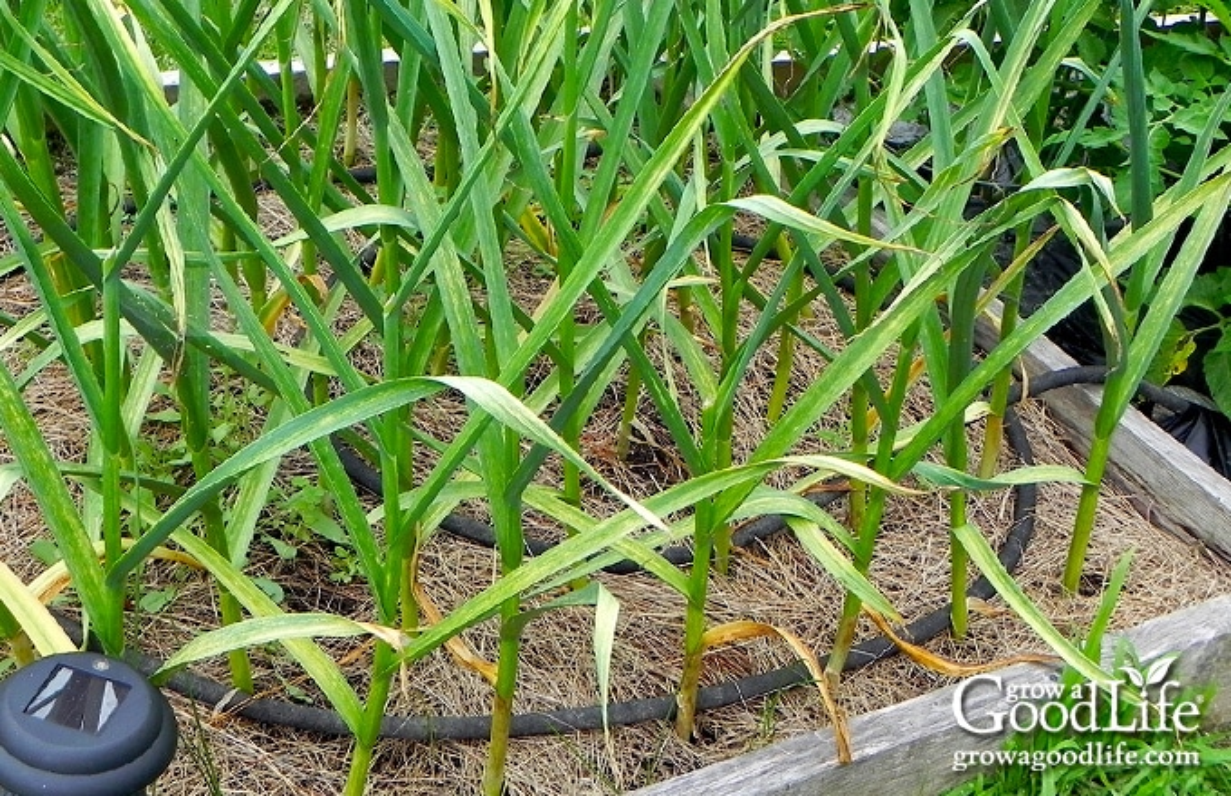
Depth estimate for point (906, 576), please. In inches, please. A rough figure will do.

Around 78 inches.

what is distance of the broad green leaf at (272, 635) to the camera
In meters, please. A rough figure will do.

Approximately 1.47 meters.

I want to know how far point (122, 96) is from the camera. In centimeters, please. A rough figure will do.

Point (122, 96) sits about 149 centimeters away.

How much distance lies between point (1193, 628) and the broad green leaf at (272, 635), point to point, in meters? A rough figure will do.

About 0.83 meters.

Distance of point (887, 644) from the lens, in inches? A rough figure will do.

Approximately 74 inches.

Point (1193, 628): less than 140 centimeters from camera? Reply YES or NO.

NO

